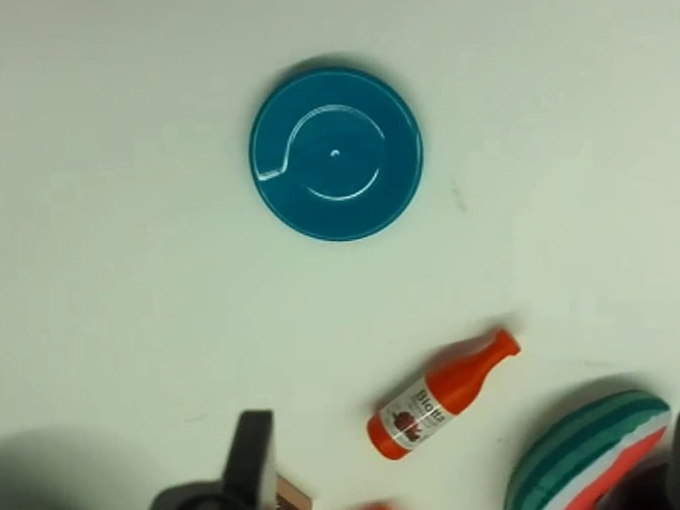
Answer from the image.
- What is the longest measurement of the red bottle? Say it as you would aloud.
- One hundred ten millimetres.
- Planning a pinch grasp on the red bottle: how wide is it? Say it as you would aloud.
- Thirty-four millimetres.
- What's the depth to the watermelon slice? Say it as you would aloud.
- Four hundred fifty millimetres.
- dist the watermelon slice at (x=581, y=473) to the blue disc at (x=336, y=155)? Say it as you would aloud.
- Two hundred forty-two millimetres.
